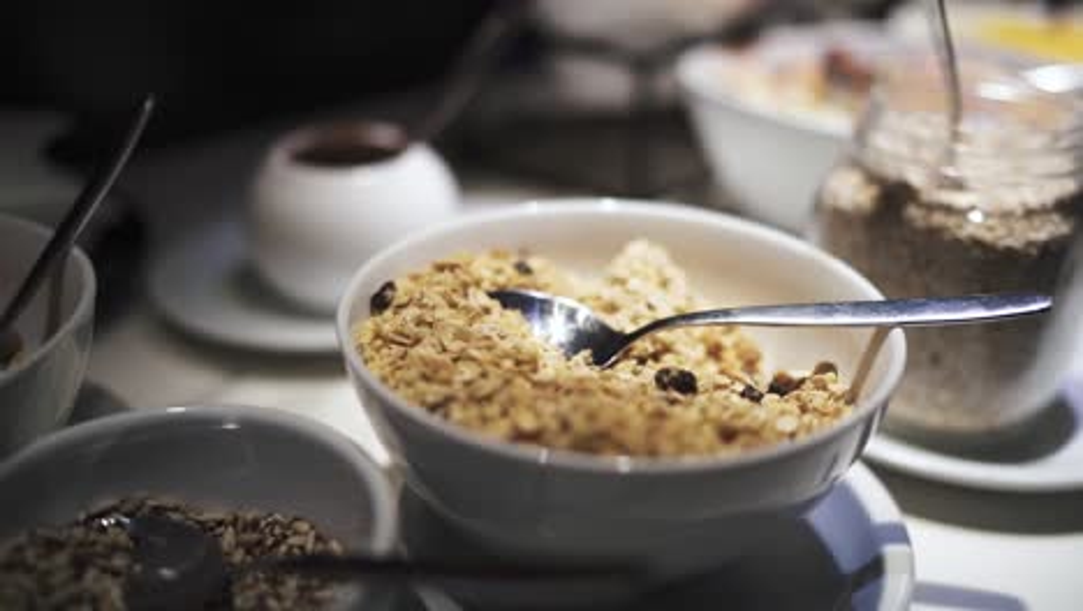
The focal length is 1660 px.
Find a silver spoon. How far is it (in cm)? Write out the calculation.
Location: (836, 313)
Edge pixels: (489, 295), (1049, 304)
Apparent span = sqrt((1049 - 489)^2 + (304 - 295)^2) = 560 px
Physical span: about 18.6 cm
Depth = focal length * physical span / apparent span = 1660 * 18.6 / 560 = 55.1 cm
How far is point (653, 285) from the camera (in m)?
0.569
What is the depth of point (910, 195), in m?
0.578
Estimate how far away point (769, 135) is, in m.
0.716
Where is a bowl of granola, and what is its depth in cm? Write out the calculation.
Location: (630, 417)
Edge pixels: (343, 352), (885, 403)
Apparent span = sqrt((885 - 343)^2 + (403 - 352)^2) = 544 px
Physical span: about 16.1 cm
Depth = focal length * physical span / apparent span = 1660 * 16.1 / 544 = 49.1 cm
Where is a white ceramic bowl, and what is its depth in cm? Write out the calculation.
Location: (630, 487)
Edge pixels: (371, 417), (899, 366)
Apparent span = sqrt((899 - 371)^2 + (417 - 366)^2) = 530 px
Physical span: about 15.0 cm
Depth = focal length * physical span / apparent span = 1660 * 15.0 / 530 = 47.0 cm
